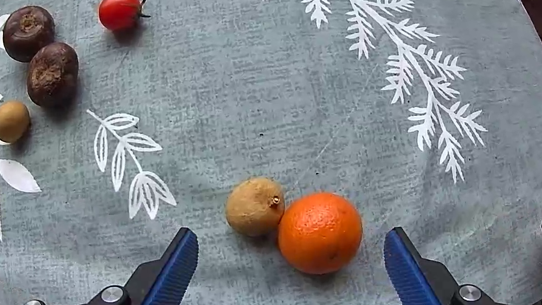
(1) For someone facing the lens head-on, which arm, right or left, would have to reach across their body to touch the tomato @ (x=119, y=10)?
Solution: Left.
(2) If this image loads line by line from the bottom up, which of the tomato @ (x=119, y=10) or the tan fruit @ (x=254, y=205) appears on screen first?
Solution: The tan fruit.
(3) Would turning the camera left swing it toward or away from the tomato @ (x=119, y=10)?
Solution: Toward.
